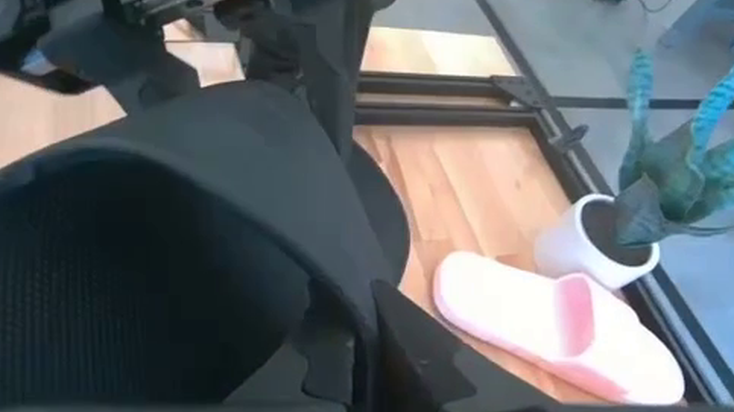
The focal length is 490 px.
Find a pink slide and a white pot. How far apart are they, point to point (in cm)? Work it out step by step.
Pink slide: pixel (553, 320), depth ≈ 47.0 cm
White pot: pixel (567, 253), depth ≈ 50.2 cm
Difference across the image ≈ 6.9 cm
Depth difference = 50.2 − 47.0 = 3.2 cm
Straight-line distance = √(difference across the image² + depth difference²) = √(6.9² + 3.2²) = 7.6 cm
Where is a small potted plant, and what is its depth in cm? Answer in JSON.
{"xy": [686, 181], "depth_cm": 38.9}
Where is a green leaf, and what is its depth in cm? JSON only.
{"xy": [716, 104], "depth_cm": 41.0}
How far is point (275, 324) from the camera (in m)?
0.138
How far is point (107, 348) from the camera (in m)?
0.122
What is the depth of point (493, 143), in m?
0.647
